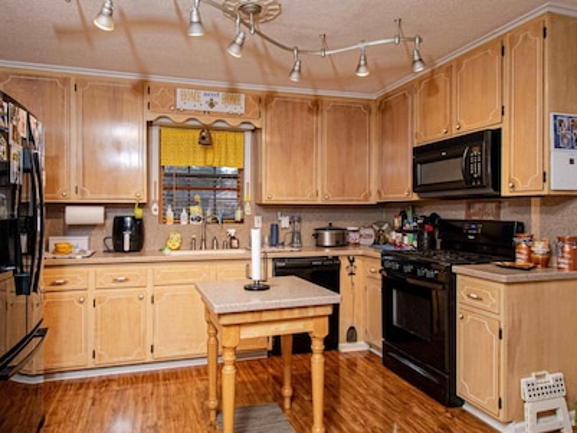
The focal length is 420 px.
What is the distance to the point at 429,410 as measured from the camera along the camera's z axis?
276 cm

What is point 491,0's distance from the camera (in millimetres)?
2428

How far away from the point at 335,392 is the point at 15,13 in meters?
3.19

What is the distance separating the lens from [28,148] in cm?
211

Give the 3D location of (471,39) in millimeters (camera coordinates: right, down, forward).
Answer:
(1250, -1217, 2954)

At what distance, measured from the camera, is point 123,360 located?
3299 millimetres

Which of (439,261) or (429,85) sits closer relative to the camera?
(439,261)

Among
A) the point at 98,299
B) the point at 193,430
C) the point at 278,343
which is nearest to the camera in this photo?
the point at 193,430

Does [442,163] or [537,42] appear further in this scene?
[442,163]

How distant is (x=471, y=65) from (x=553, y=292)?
1.62 meters

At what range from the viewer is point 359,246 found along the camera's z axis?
14.1 ft

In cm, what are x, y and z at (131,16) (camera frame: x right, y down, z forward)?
(-95, -120, 252)

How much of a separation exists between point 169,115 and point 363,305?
8.04 ft

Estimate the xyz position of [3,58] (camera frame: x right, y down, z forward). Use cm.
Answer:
(-220, -122, 318)

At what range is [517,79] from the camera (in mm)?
2690

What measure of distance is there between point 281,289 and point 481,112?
1.86 meters

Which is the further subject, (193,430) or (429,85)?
(429,85)

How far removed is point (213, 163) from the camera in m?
4.09

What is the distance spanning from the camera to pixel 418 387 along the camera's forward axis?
308 cm

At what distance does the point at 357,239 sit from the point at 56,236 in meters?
2.83

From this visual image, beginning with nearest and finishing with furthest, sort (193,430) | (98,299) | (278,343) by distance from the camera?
(193,430)
(98,299)
(278,343)

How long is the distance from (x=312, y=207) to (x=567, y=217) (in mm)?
2287

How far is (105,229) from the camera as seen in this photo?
3.79 metres
